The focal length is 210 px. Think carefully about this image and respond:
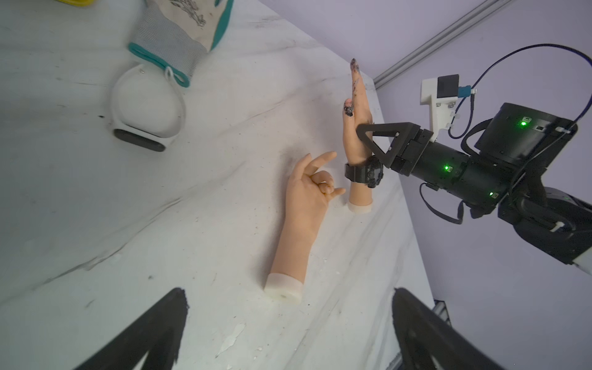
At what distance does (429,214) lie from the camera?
2.166ft

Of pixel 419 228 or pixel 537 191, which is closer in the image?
pixel 537 191

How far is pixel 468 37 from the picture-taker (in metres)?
0.604

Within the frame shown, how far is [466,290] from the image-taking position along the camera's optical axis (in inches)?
23.52

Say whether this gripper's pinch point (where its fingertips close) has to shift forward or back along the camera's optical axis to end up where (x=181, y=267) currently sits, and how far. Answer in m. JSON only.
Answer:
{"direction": "forward", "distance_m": 0.126}

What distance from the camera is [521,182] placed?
254 mm

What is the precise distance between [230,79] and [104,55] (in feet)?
0.495

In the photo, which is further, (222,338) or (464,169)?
(464,169)

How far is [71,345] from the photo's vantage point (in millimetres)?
161

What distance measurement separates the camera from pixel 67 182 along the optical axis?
0.182 meters

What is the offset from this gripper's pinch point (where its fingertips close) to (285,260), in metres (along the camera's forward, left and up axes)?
(0.173, 0.007, -0.044)

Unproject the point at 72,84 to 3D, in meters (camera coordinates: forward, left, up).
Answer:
(0.201, 0.213, 0.090)

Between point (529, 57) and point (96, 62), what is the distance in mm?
871

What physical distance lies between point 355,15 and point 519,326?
846mm

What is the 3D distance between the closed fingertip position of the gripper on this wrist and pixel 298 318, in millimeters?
242

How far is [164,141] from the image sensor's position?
0.748ft

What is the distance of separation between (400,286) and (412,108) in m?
0.537

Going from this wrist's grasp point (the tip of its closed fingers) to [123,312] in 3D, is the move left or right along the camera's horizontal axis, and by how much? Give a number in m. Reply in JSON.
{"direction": "left", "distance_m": 0.150}

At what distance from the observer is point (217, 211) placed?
0.859ft

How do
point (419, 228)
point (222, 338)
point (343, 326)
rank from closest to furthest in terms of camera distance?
point (222, 338) → point (343, 326) → point (419, 228)

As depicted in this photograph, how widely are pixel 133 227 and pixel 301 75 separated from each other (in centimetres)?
40.5

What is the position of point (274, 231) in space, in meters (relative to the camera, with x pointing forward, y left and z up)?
(0.309, 0.026, -0.068)

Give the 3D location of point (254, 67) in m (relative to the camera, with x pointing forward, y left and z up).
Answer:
(0.370, 0.066, 0.191)

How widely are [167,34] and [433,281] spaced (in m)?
0.861

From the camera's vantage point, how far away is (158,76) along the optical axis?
257mm

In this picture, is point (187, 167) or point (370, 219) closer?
point (187, 167)

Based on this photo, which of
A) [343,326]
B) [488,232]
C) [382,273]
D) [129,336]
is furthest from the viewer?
[488,232]
